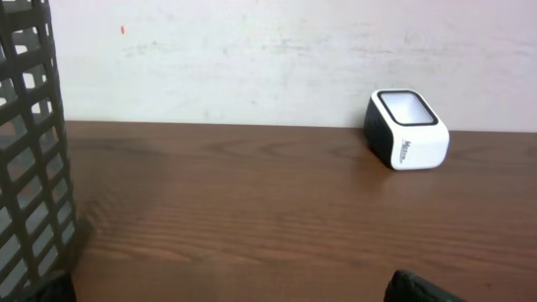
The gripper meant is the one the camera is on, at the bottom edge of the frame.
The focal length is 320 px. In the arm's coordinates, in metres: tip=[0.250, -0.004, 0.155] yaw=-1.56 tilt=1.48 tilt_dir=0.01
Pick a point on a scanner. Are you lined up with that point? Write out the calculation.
Scanner: pixel (405, 128)
Where the gripper would land if lowered straight down: below the picture
Error right in the picture ≈ 0.254 m
Error up in the picture ≈ 0.350 m
Picture right, in the arm's axes = (cos(yaw), sin(yaw)) = (cos(-1.56), sin(-1.56)) = (0.011, -1.000)
Picture up, in the arm's axes = (-sin(yaw), cos(yaw)) = (1.000, 0.011)
Move = error right × picture right + error up × picture up = 0.254 × (0.011, -1.000) + 0.350 × (1.000, 0.011) = (0.353, -0.250) m
New position = tip + move = (0.250, -0.004) + (0.353, -0.250) = (0.603, -0.254) m
Length of the move = √(0.353² + (-0.250)²) = 0.433 m
Lined up (within 0.02 m)? 0.433 ≥ 0.02, so no
